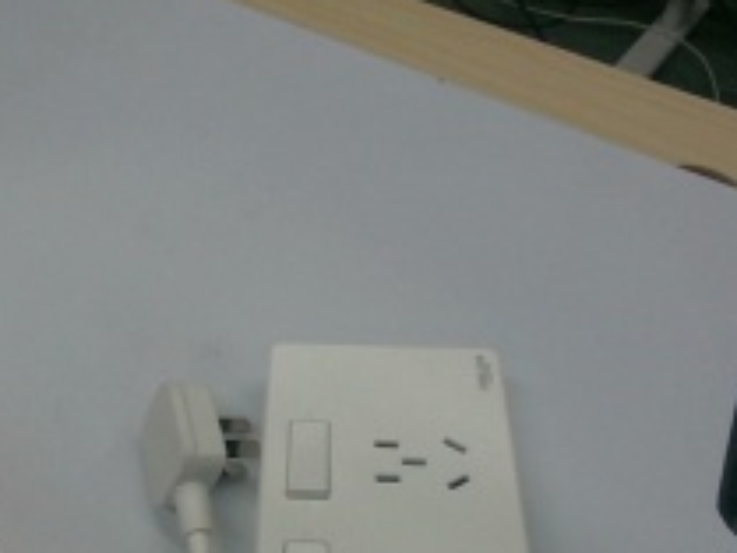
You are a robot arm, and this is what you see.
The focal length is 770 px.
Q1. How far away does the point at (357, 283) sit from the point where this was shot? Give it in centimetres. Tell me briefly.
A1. Somewhere near 34.1cm.

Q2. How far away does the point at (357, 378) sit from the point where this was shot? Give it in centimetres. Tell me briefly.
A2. Somewhere near 27.9cm.

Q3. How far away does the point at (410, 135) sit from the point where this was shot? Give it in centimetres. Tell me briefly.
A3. Somewhere near 40.9cm.

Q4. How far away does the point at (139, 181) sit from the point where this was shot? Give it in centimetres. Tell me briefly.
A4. Somewhere near 37.3cm.

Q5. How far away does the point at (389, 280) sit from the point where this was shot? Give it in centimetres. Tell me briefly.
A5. Somewhere near 34.3cm.

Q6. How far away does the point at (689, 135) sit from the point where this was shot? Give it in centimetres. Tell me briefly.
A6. Somewhere near 45.6cm.

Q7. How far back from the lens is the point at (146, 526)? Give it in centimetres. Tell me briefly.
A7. Around 25.7cm.

